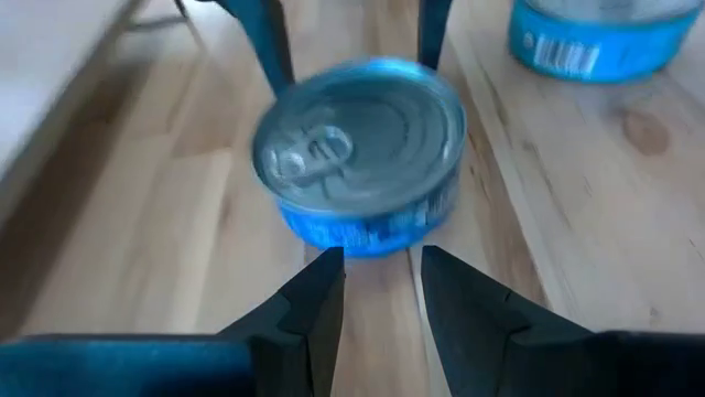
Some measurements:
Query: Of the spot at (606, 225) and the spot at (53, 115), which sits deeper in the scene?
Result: the spot at (53, 115)
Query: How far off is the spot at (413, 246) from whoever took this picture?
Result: 144 mm
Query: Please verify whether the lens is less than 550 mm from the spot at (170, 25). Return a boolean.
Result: true
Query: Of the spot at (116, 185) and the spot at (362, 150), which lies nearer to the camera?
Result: the spot at (362, 150)
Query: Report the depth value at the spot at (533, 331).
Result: 58 mm
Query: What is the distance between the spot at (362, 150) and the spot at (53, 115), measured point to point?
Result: 156 mm
